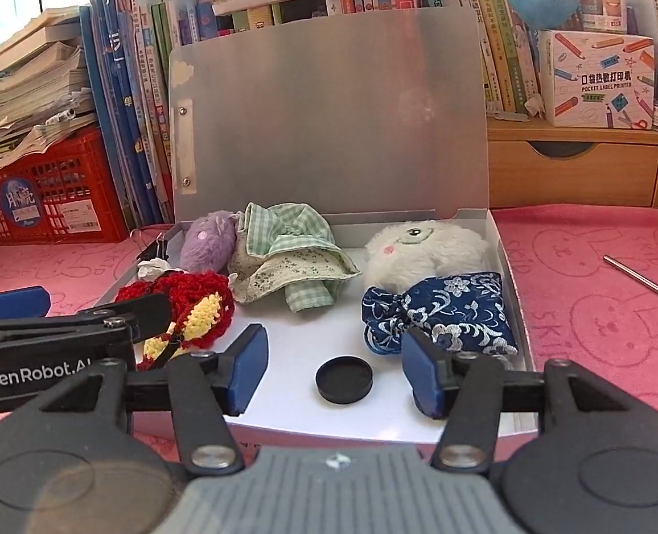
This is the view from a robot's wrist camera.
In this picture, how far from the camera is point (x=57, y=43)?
355 mm.
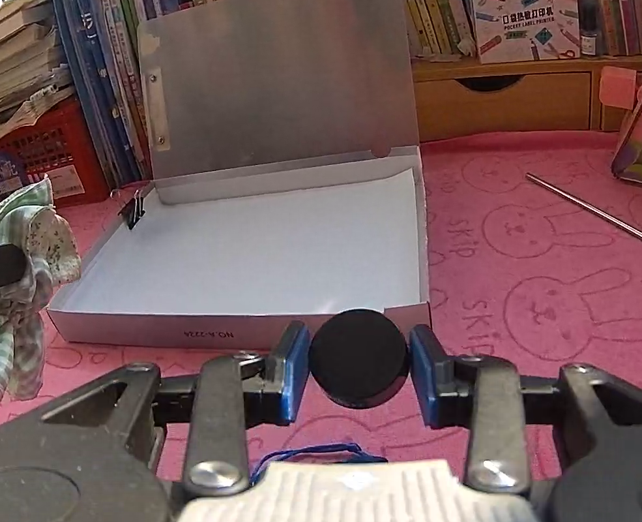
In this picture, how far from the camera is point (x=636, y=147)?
371 mm.
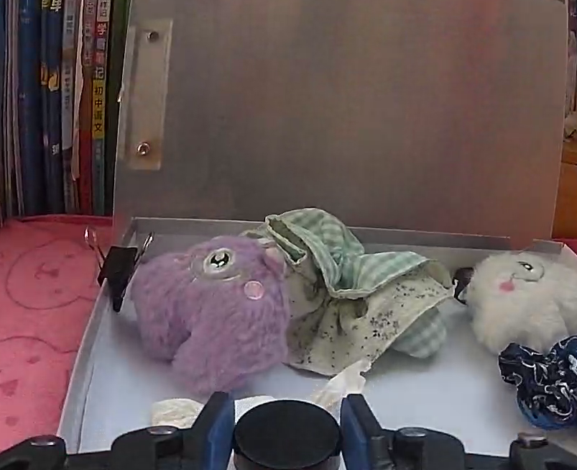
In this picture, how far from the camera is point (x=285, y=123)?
351 mm.
